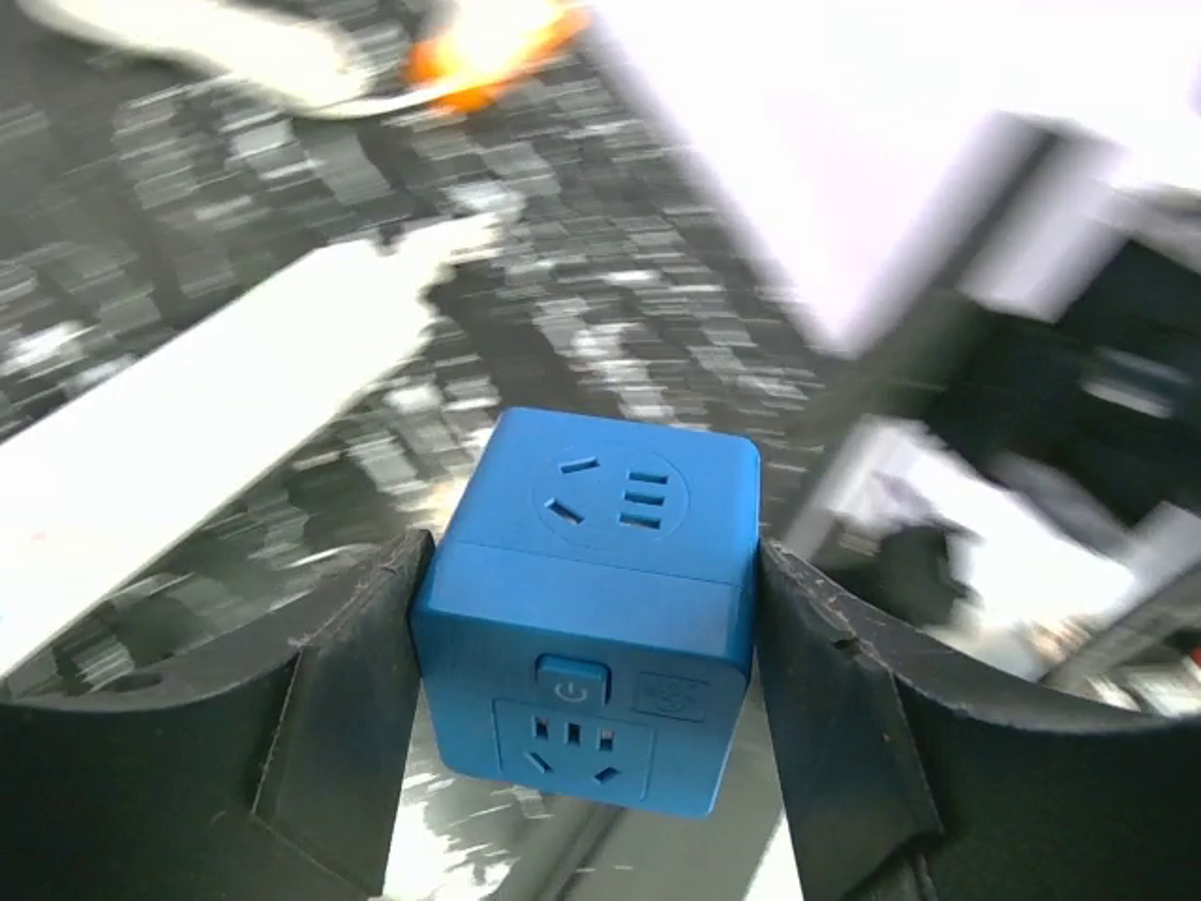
is the blue cube adapter over 25 millimeters wide Yes.
Is it the blue cube adapter or the white power strip that's closer to the camera? The blue cube adapter.
